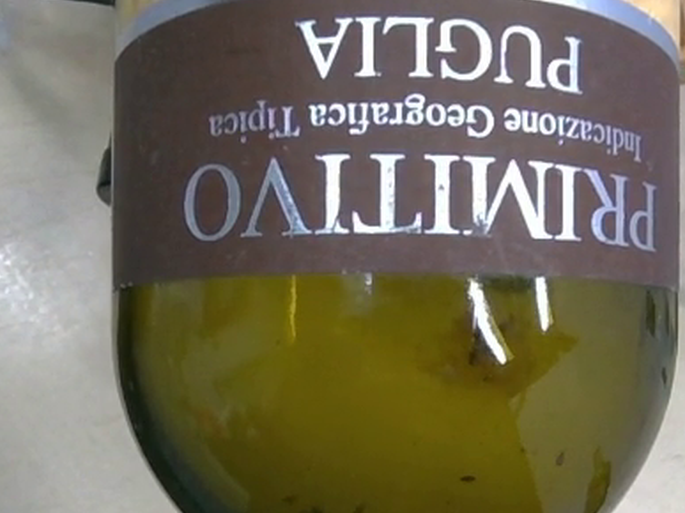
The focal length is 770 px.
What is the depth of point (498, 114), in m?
0.073
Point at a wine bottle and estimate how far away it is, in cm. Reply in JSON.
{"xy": [395, 202], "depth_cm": 7.2}
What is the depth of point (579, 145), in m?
0.077
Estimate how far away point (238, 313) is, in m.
0.076
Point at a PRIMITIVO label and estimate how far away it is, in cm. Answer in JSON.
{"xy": [416, 126], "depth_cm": 7.1}
